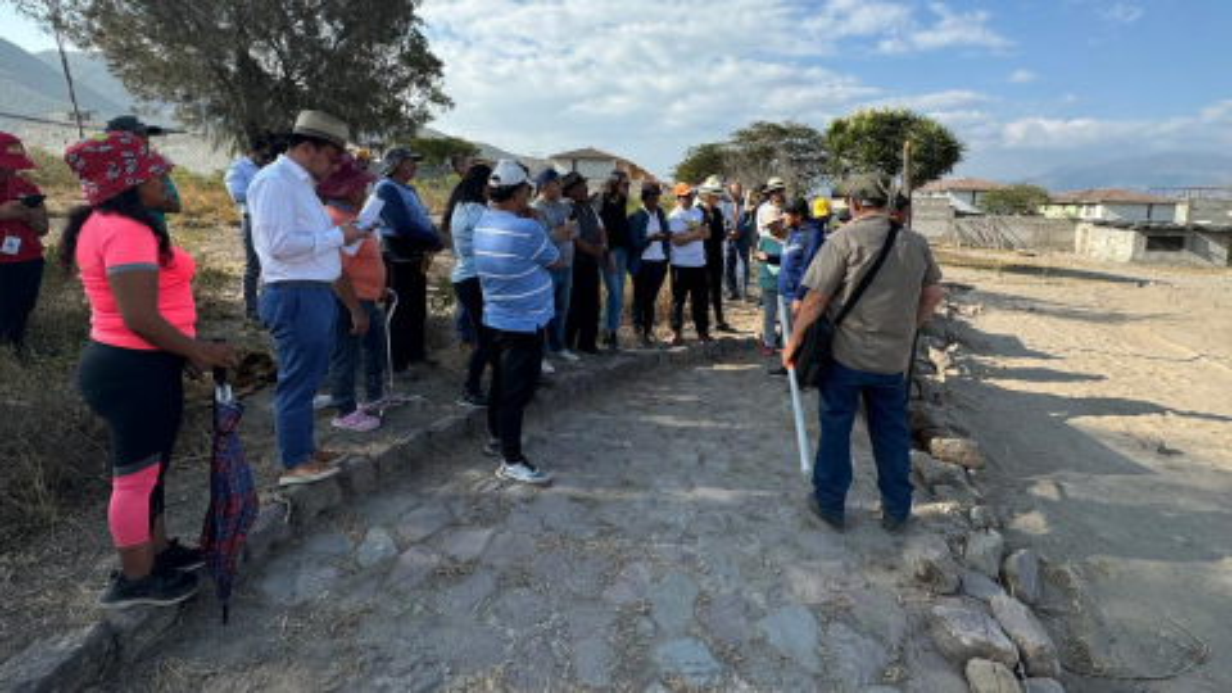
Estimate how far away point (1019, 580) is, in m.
3.354
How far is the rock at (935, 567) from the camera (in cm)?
309.6
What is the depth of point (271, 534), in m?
3.013
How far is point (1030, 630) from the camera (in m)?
2.748
